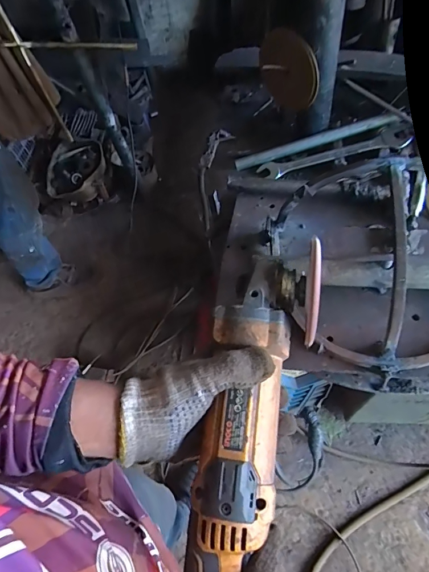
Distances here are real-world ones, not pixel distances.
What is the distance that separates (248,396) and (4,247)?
1.111 m

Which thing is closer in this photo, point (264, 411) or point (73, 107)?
point (264, 411)

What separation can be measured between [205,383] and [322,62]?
0.439m

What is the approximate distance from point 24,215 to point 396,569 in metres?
1.402

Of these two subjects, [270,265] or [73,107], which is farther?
[73,107]

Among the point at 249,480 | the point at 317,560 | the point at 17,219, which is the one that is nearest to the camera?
the point at 249,480

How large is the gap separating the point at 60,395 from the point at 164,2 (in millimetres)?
2230

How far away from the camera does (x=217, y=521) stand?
11.14 inches

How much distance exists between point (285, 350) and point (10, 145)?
5.401 ft

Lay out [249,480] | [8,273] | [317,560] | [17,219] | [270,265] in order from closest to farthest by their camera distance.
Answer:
1. [249,480]
2. [270,265]
3. [317,560]
4. [17,219]
5. [8,273]

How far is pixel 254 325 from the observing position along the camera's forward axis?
323mm

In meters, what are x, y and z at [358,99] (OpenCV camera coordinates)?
(0.250, -0.325, 0.665)

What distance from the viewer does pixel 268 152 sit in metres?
0.590

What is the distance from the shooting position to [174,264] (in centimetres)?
145.6

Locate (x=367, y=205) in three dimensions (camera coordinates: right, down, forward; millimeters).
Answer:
(199, -105, 496)

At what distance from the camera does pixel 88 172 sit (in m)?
1.554

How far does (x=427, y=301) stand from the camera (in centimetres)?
42.4

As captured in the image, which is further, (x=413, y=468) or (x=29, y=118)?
(x=29, y=118)

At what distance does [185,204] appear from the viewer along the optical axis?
4.731ft

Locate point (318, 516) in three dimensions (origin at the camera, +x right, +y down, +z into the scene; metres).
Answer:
(0.285, 0.633, 1.047)

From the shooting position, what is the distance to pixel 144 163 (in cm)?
170.7

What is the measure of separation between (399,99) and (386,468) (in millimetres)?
958

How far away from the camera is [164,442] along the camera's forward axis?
0.308 meters
